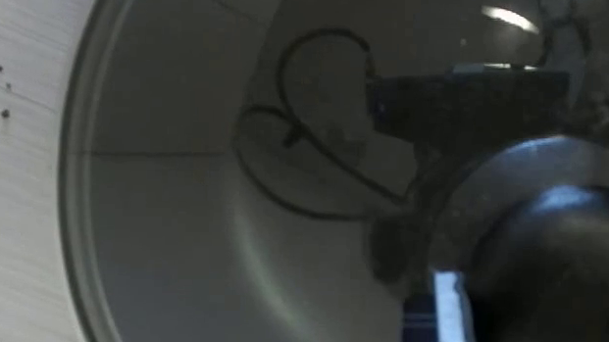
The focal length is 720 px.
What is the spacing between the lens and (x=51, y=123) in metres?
0.32

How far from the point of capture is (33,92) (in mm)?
315

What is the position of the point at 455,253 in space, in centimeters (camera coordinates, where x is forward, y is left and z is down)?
(16.4, -3.5, 1.9)

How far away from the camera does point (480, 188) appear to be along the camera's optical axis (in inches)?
6.47

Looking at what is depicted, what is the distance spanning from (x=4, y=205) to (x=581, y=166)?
0.812ft

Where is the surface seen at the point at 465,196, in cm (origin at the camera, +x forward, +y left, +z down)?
(16.6, -3.8, 0.6)

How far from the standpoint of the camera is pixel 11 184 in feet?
1.05

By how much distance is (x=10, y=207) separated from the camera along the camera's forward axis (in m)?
0.32

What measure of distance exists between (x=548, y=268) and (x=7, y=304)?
10.06 inches

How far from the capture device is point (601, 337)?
5.77 inches

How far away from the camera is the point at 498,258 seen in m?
0.15

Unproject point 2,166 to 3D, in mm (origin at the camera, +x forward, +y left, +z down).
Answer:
(320, 120, -1)

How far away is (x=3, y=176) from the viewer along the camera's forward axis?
321mm

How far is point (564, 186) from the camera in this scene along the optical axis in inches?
6.07
